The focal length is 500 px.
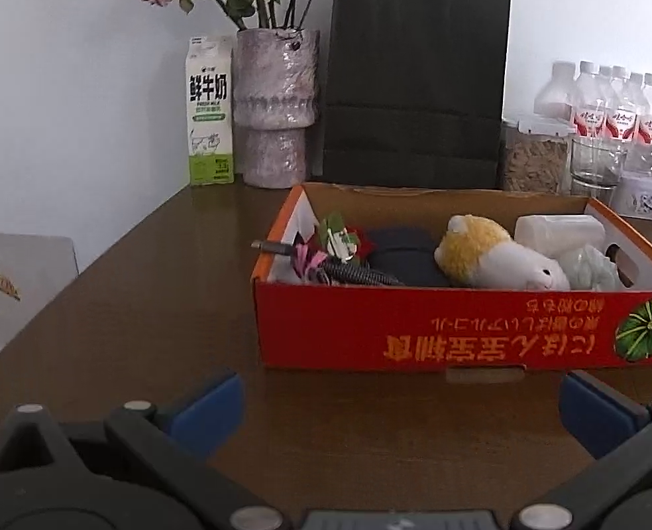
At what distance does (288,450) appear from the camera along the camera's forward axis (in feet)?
0.934

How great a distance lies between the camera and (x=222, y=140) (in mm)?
755

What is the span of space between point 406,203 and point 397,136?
0.689ft

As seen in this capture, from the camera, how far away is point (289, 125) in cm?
71.2

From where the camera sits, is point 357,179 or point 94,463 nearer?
point 94,463

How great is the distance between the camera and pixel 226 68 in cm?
71.2

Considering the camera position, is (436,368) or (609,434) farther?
(436,368)

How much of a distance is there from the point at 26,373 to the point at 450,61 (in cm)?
63.4

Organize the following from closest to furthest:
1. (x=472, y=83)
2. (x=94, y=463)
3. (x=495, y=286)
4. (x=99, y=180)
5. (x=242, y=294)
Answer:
(x=94, y=463) < (x=495, y=286) < (x=242, y=294) < (x=472, y=83) < (x=99, y=180)

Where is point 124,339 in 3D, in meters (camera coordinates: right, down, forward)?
(-0.171, 0.062, 0.392)

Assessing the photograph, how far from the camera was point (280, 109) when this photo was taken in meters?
0.697

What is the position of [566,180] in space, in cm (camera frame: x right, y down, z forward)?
(36.6, -13.0, 68.7)

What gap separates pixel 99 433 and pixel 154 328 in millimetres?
333

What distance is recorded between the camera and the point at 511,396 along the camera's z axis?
0.319 meters

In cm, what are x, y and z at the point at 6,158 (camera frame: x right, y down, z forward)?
(-73.5, -22.8, 93.6)

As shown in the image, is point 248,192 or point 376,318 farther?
point 248,192

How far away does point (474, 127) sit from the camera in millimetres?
668

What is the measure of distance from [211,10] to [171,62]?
0.387 ft

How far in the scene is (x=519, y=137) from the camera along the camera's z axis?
66.6 cm

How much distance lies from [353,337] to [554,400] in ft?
0.488

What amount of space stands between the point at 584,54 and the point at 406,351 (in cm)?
65.8

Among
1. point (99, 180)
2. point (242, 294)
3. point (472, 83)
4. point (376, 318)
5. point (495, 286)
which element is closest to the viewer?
point (376, 318)

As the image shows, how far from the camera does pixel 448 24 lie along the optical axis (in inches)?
24.46
